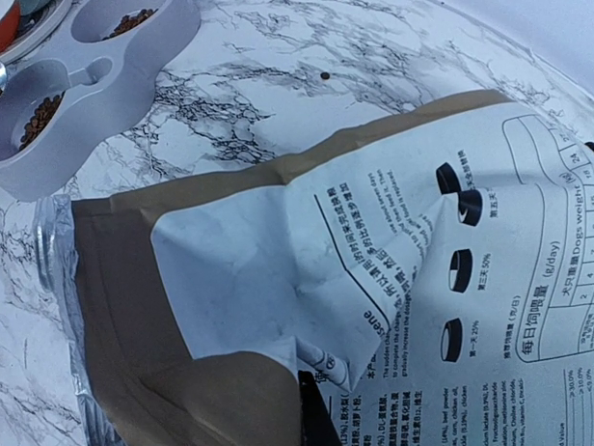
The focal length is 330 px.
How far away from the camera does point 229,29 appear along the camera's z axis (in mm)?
323

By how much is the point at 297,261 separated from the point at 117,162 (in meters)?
0.229

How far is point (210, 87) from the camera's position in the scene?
0.297m

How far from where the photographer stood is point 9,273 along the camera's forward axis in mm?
238

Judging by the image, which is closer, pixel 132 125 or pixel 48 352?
pixel 48 352

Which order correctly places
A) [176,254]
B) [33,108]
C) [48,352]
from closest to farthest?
[176,254], [48,352], [33,108]

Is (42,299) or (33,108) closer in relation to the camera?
(42,299)

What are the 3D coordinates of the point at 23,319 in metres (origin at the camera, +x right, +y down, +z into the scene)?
(-0.252, 0.090, 0.227)

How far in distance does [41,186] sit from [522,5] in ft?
1.987

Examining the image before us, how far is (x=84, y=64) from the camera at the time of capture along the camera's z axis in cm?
24.7

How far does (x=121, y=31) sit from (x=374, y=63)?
0.299 meters

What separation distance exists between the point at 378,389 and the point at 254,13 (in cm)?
38.8

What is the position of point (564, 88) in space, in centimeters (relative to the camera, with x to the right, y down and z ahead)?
(36.1, -17.9, 32.1)

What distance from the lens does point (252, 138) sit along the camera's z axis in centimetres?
28.0

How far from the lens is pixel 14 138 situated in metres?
0.269

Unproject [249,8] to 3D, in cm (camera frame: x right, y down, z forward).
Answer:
(-5.5, -25.3, 33.4)

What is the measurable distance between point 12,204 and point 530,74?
623 mm

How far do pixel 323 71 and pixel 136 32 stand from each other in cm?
18.9

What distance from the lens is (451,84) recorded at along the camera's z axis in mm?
306

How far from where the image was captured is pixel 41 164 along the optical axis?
0.237m

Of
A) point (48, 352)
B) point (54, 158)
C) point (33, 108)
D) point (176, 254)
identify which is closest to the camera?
point (176, 254)

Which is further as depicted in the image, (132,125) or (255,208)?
(132,125)

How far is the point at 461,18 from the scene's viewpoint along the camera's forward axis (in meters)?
0.345
